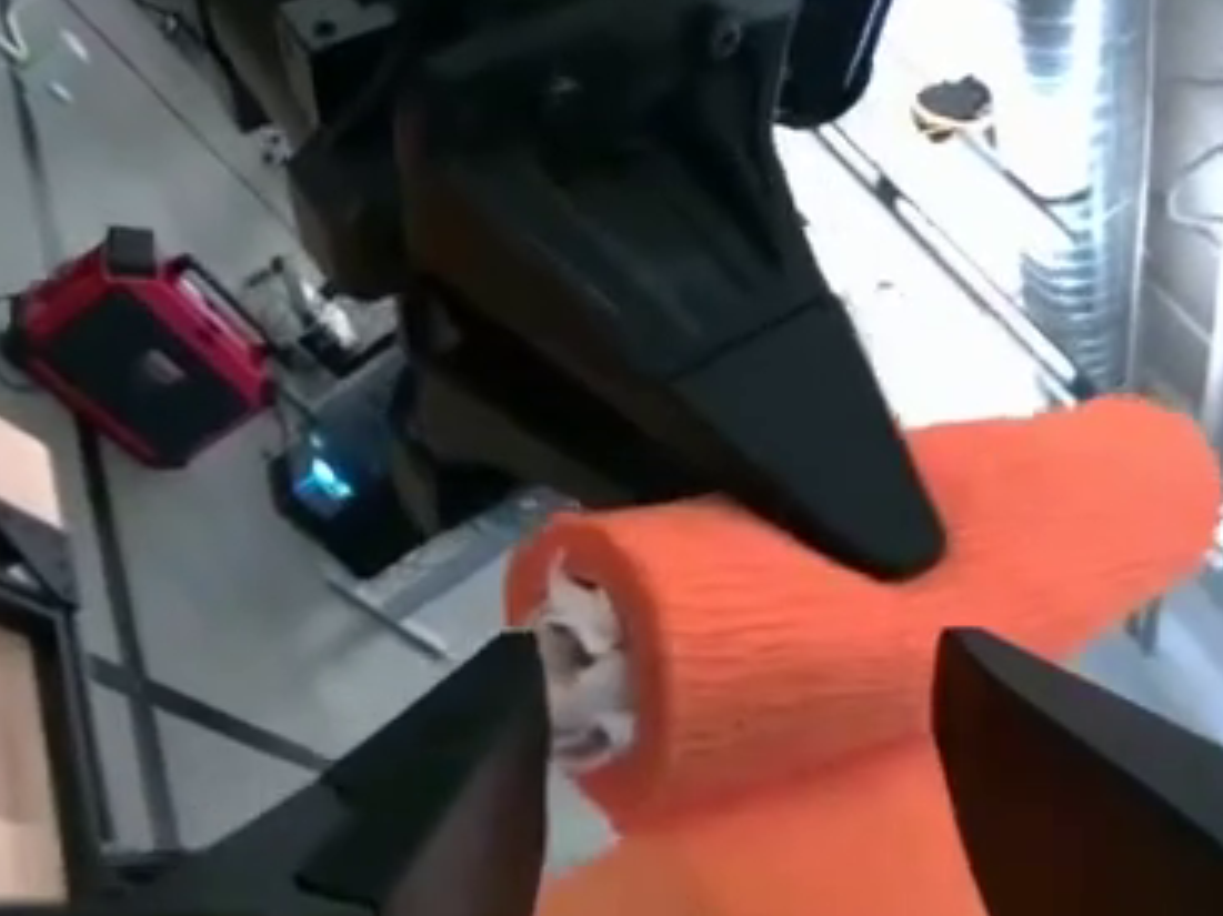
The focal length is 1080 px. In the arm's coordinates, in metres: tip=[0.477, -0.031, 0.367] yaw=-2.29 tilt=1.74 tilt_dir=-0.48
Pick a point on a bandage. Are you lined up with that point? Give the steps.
Bandage: at (868, 641)
Where the gripper would land, going straight down: (695, 707)
Offset right in the image ≈ 0.008 m
Offset up in the image ≈ 0.015 m
Image right, in the arm's axes = (cos(yaw), sin(yaw)) = (cos(-2.29), sin(-2.29)) = (-0.659, -0.752)
Image up, in the arm's axes = (-sin(yaw), cos(yaw)) = (0.752, -0.659)
Move = offset right · image right + offset up · image up = 0.008 · (-0.659, -0.752) + 0.015 · (0.752, -0.659) = (0.006, -0.016) m
Target = tip + move = (0.477, -0.031) + (0.006, -0.016) = (0.483, -0.047) m
Length of the move = √(0.006² + (-0.016)²) = 0.017 m
Lined up (within 0.02 m)? 0.017 < 0.02, so yes
